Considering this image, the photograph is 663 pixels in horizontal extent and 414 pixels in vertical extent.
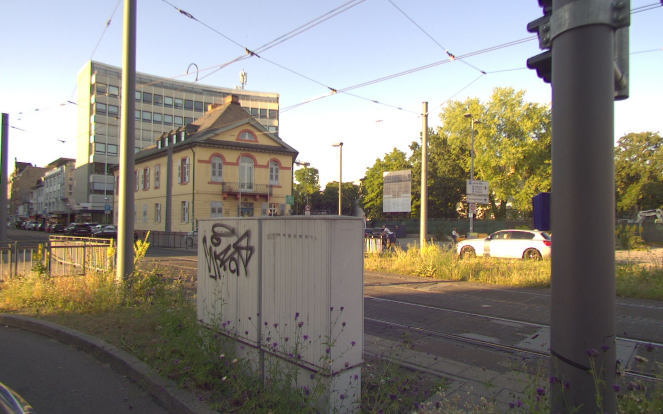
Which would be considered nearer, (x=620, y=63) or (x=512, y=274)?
(x=620, y=63)

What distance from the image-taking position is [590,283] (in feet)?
31.5

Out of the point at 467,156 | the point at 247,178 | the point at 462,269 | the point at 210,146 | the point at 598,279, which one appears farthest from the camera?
the point at 467,156

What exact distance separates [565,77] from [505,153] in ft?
180

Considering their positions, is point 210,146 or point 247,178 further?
point 247,178

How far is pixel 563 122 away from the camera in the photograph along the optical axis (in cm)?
188

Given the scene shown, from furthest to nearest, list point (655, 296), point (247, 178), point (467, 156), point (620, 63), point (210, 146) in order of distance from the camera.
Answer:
1. point (467, 156)
2. point (247, 178)
3. point (210, 146)
4. point (655, 296)
5. point (620, 63)

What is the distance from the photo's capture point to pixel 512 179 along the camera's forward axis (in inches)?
2230

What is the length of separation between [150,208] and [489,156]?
43.9 metres

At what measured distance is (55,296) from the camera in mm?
6824

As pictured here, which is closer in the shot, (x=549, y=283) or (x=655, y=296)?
(x=655, y=296)

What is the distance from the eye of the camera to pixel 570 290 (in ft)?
29.5

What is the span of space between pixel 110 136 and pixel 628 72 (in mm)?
76044

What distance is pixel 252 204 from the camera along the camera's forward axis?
39.0 m

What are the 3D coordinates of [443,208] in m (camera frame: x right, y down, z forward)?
(17.16, 0.21, 60.30)

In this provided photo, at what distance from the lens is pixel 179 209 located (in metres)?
38.9

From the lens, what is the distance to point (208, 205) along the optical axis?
3698 cm

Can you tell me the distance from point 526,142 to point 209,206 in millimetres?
43554

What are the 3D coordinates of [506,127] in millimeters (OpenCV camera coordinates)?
(25860, -11496, 58532)

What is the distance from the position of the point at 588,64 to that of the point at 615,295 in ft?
28.4

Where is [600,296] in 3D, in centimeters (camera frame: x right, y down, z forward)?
(574, 186, 836)

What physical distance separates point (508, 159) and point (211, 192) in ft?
123

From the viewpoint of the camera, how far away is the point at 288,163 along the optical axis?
4076 cm
